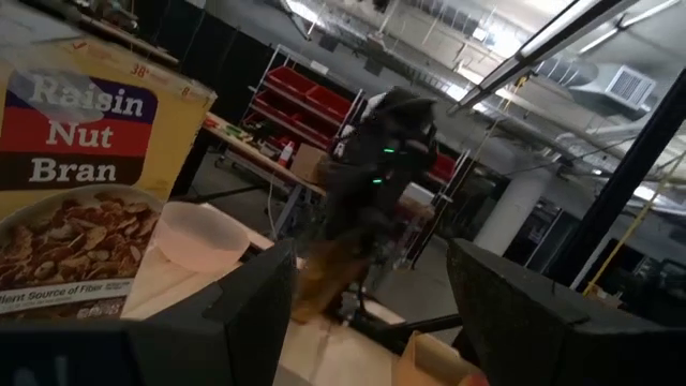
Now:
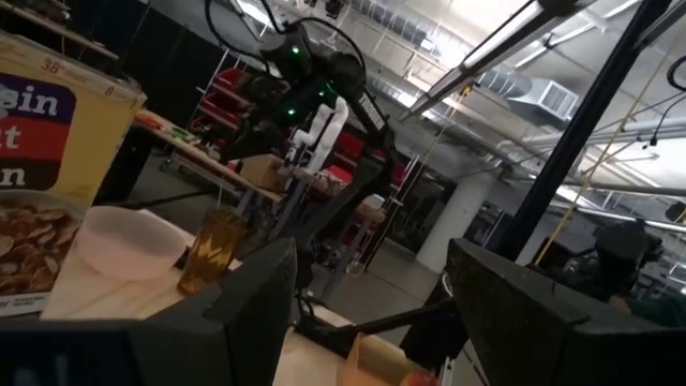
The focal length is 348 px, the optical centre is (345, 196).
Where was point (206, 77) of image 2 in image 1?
[257, 76]
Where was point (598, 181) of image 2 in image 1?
[679, 177]
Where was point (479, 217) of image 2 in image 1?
[534, 215]
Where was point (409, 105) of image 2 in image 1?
[459, 98]
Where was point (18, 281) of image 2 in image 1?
[109, 267]
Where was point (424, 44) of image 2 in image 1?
[477, 34]
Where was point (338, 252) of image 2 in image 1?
[385, 248]
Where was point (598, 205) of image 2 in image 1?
[678, 203]
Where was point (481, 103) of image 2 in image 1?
[539, 94]
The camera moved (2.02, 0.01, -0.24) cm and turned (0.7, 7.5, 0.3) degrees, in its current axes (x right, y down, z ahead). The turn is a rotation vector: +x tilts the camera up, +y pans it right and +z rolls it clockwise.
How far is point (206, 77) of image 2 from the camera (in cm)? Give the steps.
In image 1: (257, 76)
Lens distortion: small
With the camera's turn undone = (257, 76) rotated by (-0.7, -7.5, -0.3) degrees = (206, 76)
Disparity in y = 76 - 77 = -1 px, too small to triangulate
Depth: about 427.6 cm
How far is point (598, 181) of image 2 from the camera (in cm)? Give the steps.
In image 1: (679, 177)
Lens distortion: small
With the camera's turn undone = (679, 177) rotated by (-0.7, -7.5, -0.3) degrees = (601, 182)
Disparity in x = 601 - 598 = 3 px, too small to triangulate
Depth: about 456.8 cm
